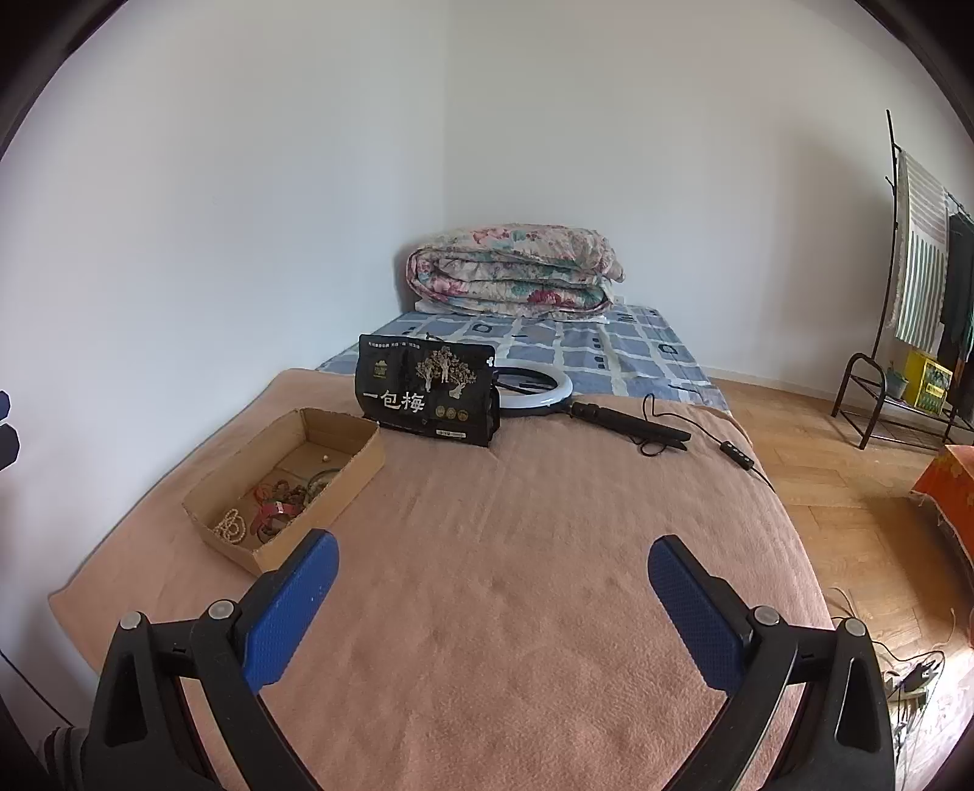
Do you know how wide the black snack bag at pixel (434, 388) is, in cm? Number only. 14.7
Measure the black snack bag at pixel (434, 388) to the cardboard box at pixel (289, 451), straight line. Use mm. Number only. 251
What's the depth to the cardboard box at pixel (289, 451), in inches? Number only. 20.7
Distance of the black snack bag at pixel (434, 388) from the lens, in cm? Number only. 56.4
